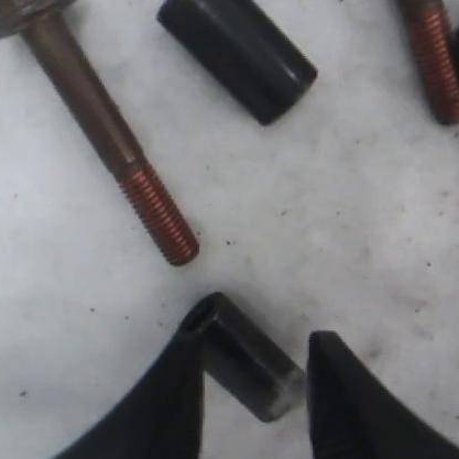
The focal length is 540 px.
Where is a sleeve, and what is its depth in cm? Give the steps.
Position in the image: (246, 369)
Edge pixels: (221, 384), (267, 336)
Apparent size = √((267 − 221)² + (384 − 336)²) = 66 px
Actual size ≈ 1.7 cm
Distance = focal length × actual size / apparent size = 540 × 1.7 / 66 = 13.9 cm
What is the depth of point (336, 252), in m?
0.14
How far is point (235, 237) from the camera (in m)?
0.14
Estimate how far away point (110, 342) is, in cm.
14.9
